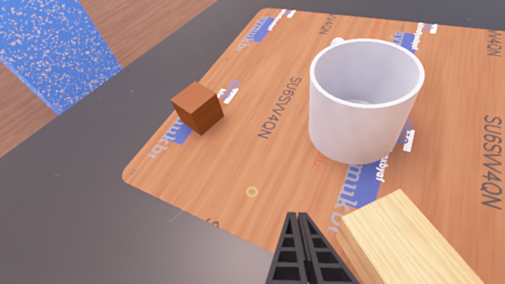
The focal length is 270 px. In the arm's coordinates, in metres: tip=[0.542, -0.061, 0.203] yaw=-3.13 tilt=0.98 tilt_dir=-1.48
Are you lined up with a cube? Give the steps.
Cube: at (198, 107)
Where the gripper would land, going straight down: (299, 274)
Gap right in the picture ≈ -0.092 m
Gap up in the picture ≈ 0.154 m
Picture right, in the arm's axes = (cos(yaw), sin(yaw)) = (cos(-3.13), sin(-3.13)) = (-1.000, -0.012)
Picture up, in the arm's axes = (-sin(yaw), cos(yaw)) = (0.012, -1.000)
Move = gap right · picture right + gap up · picture up = -0.092 · (-1.000, -0.012) + 0.154 · (0.012, -1.000) = (0.094, -0.153) m
Target = tip + move = (0.542, -0.061) + (0.094, -0.153) = (0.636, -0.214) m
Distance to move = √(0.094² + (-0.153)²) = 0.180 m
Lined up (within 0.02 m)? 0.180 ≥ 0.02, so no
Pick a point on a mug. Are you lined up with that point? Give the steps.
Mug: at (364, 84)
Where the gripper would land, going straight down: (299, 274)
Gap right in the picture ≈ 0.081 m
Gap up in the picture ≈ 0.176 m
Picture right, in the arm's axes = (cos(yaw), sin(yaw)) = (cos(-3.13), sin(-3.13)) = (-1.000, -0.012)
Picture up, in the arm's axes = (-sin(yaw), cos(yaw)) = (0.012, -1.000)
Move = gap right · picture right + gap up · picture up = 0.081 · (-1.000, -0.012) + 0.176 · (0.012, -1.000) = (-0.079, -0.177) m
Target = tip + move = (0.542, -0.061) + (-0.079, -0.177) = (0.463, -0.238) m
Distance to move = √((-0.079)² + (-0.177)²) = 0.194 m
Lined up (within 0.02 m)? 0.194 ≥ 0.02, so no
